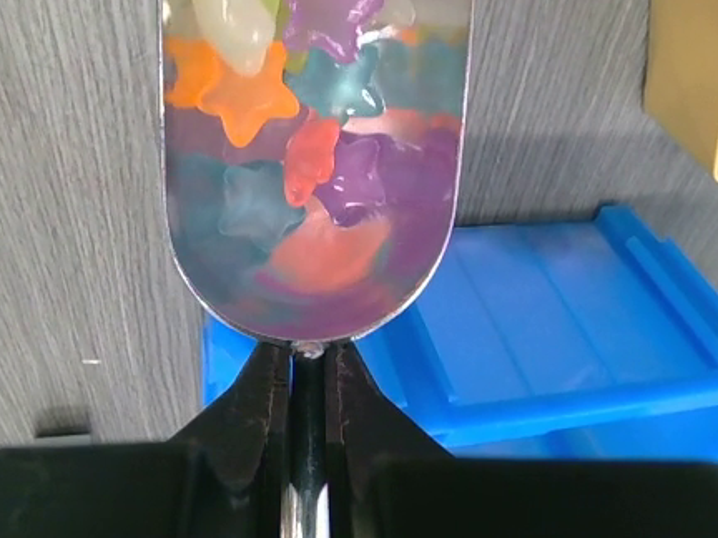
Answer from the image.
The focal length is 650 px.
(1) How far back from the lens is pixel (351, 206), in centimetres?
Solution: 12.3 cm.
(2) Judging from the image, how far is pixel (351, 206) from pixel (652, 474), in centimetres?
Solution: Close to 9.3 cm.
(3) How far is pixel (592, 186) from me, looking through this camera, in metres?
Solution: The camera is 0.316 m from pixel (592, 186).
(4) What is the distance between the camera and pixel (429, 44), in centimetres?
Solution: Depth: 12.1 cm.
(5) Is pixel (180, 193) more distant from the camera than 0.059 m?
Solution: Yes
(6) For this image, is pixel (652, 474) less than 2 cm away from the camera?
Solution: No
